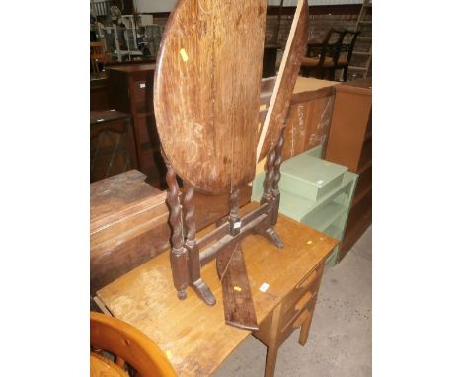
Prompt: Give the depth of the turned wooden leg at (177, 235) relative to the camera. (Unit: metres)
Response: About 1.51 m.

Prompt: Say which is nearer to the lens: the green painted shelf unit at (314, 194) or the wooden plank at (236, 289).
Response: The wooden plank.

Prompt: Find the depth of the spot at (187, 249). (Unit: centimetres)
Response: About 156 cm.

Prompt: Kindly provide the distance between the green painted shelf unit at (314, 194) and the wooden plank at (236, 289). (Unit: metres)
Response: About 1.04 m.

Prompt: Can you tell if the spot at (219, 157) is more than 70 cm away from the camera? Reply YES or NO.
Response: YES.

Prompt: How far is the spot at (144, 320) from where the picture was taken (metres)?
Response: About 1.54 m.

